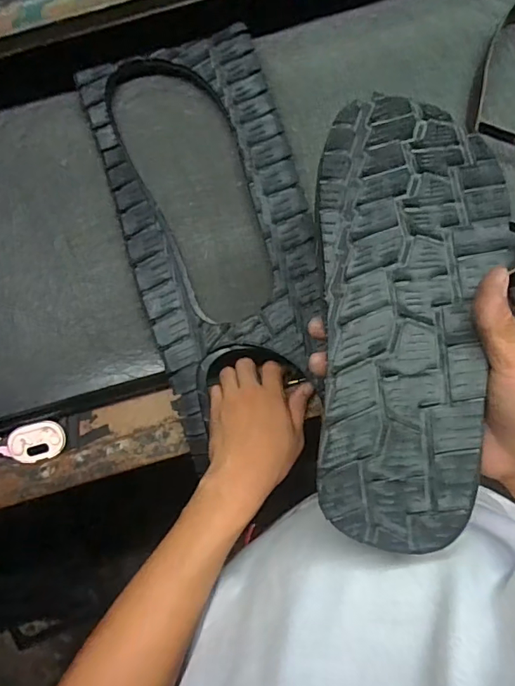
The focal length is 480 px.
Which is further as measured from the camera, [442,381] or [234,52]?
[234,52]

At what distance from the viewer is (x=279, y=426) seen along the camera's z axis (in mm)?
443

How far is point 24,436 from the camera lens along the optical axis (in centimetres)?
52.3

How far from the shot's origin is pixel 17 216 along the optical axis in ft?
1.658

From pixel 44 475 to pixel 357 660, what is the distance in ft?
1.211

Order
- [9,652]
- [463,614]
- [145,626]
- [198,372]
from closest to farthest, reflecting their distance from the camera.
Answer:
[463,614] → [145,626] → [198,372] → [9,652]

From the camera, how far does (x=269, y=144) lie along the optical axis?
48.2 centimetres

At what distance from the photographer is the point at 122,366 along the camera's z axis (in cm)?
48.6

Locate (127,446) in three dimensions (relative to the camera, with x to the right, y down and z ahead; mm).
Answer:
(-136, 108, 501)

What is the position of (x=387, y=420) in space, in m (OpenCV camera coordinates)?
(0.077, 0.046, 0.284)

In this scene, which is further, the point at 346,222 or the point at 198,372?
the point at 198,372

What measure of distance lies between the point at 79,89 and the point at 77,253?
165 millimetres

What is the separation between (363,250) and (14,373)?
38.0cm

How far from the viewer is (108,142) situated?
0.497 meters

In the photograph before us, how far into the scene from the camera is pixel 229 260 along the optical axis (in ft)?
1.630

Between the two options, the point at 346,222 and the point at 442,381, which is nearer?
the point at 442,381

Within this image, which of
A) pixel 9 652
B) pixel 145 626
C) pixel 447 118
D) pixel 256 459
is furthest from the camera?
pixel 9 652

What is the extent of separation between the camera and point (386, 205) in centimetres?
30.1

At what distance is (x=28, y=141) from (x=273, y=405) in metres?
0.379

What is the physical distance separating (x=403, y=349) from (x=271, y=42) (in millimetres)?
410

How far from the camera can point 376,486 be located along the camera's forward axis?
283 millimetres

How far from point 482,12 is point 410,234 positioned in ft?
1.257

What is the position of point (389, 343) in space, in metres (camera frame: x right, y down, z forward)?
(0.079, 0.001, 0.288)
